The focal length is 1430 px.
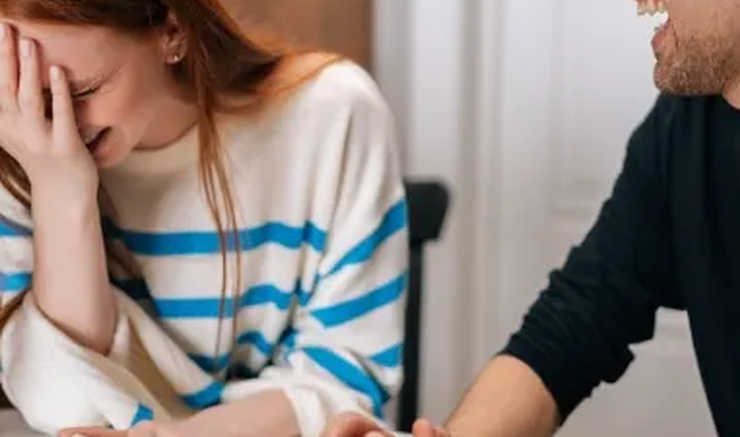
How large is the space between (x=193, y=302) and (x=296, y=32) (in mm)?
980

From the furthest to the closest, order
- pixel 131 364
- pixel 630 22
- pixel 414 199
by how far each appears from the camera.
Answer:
pixel 630 22 → pixel 414 199 → pixel 131 364

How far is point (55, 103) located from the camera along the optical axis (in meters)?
1.42

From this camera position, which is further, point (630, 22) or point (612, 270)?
point (630, 22)

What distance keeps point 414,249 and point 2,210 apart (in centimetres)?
55

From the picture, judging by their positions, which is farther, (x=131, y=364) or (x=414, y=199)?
(x=414, y=199)

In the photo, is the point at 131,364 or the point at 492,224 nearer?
the point at 131,364

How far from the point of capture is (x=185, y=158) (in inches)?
61.2

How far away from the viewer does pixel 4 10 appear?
137cm

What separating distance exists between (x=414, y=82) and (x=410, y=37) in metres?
0.08

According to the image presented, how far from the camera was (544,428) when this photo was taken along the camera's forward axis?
4.47 ft

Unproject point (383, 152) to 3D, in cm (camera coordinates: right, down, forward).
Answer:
(2, -7, 158)

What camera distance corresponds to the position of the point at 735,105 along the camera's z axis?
1.29 metres

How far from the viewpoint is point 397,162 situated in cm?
162

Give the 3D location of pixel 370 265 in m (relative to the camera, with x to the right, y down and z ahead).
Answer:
(0.00, 0.05, 1.56)

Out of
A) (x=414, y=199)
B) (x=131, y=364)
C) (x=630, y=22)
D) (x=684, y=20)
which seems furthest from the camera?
(x=630, y=22)

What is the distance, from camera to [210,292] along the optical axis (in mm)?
1552

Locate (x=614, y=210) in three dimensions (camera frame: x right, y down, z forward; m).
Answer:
(0.25, -0.01, 1.47)

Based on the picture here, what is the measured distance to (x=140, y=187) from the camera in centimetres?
157

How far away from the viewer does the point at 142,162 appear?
156cm

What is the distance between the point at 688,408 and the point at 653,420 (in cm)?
7

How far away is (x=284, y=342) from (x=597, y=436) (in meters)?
1.13

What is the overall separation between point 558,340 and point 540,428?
0.35 feet
